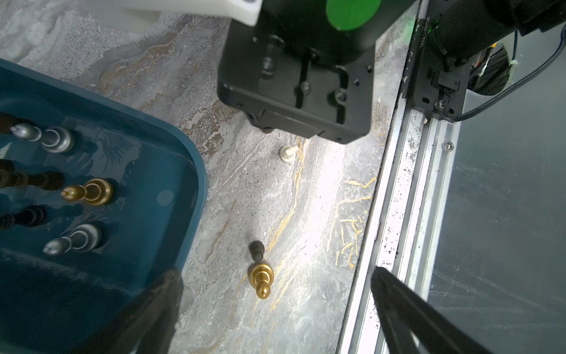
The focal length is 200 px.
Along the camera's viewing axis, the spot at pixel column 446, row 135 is 24.7 cm out.
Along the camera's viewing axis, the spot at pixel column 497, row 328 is 23.3 cm out.
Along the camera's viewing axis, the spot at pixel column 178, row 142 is 15.5 cm out.
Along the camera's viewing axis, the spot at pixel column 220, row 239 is 20.7 cm out.
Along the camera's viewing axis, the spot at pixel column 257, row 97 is 7.4 cm out.
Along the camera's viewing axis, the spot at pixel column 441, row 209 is 23.7 cm out.
